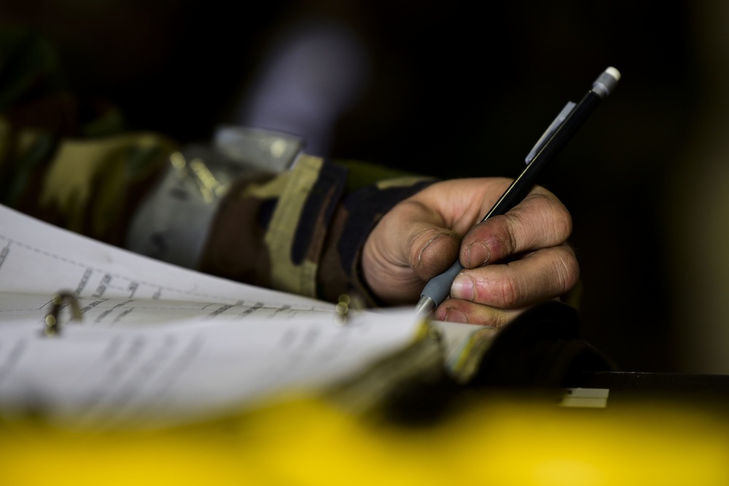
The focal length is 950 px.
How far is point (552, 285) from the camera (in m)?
0.395
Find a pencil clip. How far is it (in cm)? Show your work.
Position in the image: (550, 131)
Edges: (525, 162), (573, 102)
Size in the image = √((573 - 525)² + (162 - 102)²) = 77 px
Real size ≈ 3.3 cm
Distance = focal length × real size / size in the image = 950 × 3.3 / 77 = 40.7 cm
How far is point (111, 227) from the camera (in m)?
0.569
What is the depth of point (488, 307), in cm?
38.6
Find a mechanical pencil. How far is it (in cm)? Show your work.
Position in the image: (530, 174)
Edges: (418, 312), (613, 69)
Size in the image = √((613 - 418)² + (312 - 69)²) = 312 px
Real size ≈ 13.2 cm
Distance = focal length × real size / size in the image = 950 × 13.2 / 312 = 40.2 cm
